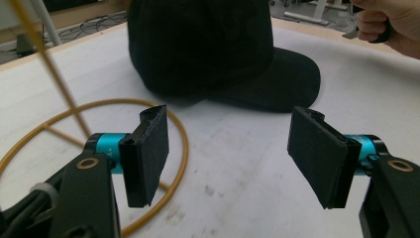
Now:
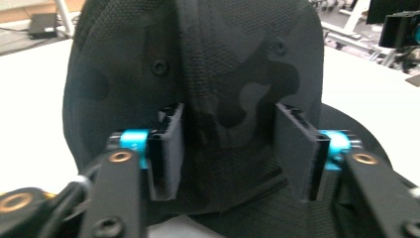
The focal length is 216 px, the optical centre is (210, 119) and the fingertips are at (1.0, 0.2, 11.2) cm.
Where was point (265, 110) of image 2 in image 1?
[238, 33]
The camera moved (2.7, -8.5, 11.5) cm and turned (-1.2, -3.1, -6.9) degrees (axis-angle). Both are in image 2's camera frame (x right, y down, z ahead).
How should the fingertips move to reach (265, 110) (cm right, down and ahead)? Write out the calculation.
Match in image 1: (238, 33)
Lens distortion: small
Corrected for the turn = (238, 33) rotated by (1.2, 3.1, 6.9) degrees = (261, 32)
Parallax in y = 32 - 110 = -78 px
Pixels from centre = 32 - 119 = -87 px
Depth = (focal length * move down - pixels from centre * move ahead) / parallax = (216 * (-8.5) - (-87) * 11.5) / (-78) = (-1836 - (-1000.5)) / (-78) = -835.5 / (-78) = 10.7 cm
Right of the camera = (x - centre x) * depth / focal length = (265 - 210) * 10.7 / 216 = 2.7 cm
Down from the camera = (y - centre y) * depth / focal length = (110 - 119) * 10.7 / 216 = -0.4 cm
Offset = (right, down, depth) - fingertips = (2.7, -0.4, 10.7) - (1.0, 0.2, 11.2) = (1.7, -0.6, -0.5) cm
If I closed now, would that point be between the fingertips? yes
